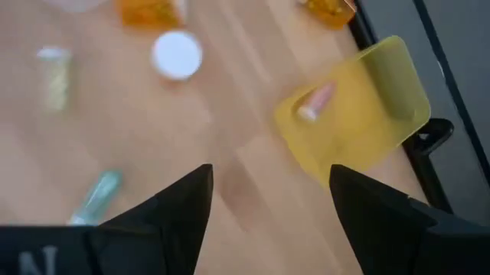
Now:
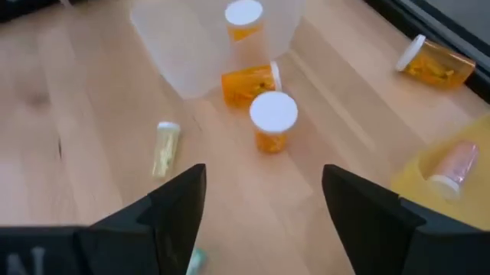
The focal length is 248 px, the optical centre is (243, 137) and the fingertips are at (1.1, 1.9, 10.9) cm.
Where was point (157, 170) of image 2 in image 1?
[53, 103]
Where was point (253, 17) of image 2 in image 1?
out of view
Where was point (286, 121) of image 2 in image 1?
[190, 67]
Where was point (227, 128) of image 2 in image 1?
[128, 53]
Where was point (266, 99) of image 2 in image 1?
[171, 41]
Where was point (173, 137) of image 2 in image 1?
[64, 64]
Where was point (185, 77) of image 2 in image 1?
out of view
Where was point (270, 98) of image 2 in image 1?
[174, 41]
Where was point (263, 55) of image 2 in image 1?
out of view
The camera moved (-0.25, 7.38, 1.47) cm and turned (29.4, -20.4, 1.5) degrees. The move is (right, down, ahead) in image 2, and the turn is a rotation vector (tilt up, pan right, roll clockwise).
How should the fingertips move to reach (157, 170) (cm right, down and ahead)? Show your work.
Match in image 1: (53, 103)
Lens distortion: small
Without the rotation = (53, 103) rotated by (-29.4, 20.4, -1.5) degrees = (162, 234)
Shift in y = 234 - 170 = 64 px
Pixels from centre = 234 - 137 = 97 px
Depth = (focal length * move down - pixels from centre * move ahead) / shift = (248 * 7.38 - 97 * 1.47) / 64 = (1830.24 - 142.59) / 64 = 1687.65 / 64 = 26.4 cm
Right of the camera = (x - centre x) * depth / focal length = (157 - 243) * 26.4 / 248 = -9.2 cm
Down from the camera = (y - centre y) * depth / focal length = (170 - 137) * 26.4 / 248 = 3.5 cm
Offset = (right, down, depth) - fingertips = (-9.2, 3.5, 26.4) - (1.1, 1.9, 10.9) = (-10.3, 1.6, 15.5) cm
Would closing now pinch that exact spot? no
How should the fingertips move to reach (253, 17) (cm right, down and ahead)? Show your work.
Match in image 1: out of view, so can't triangulate
Estimated depth: about 28.1 cm
Right of the camera = (x - centre x) * depth / focal length = (253 - 243) * 28.1 / 248 = 1.1 cm
Down from the camera = (y - centre y) * depth / focal length = (17 - 137) * 28.1 / 248 = -13.6 cm
Offset = (right, down, depth) - fingertips = (1.1, -13.6, 28.1) - (1.1, 1.9, 10.9) = (0.0, -15.5, 17.2) cm
Would closing now pinch that exact spot? no
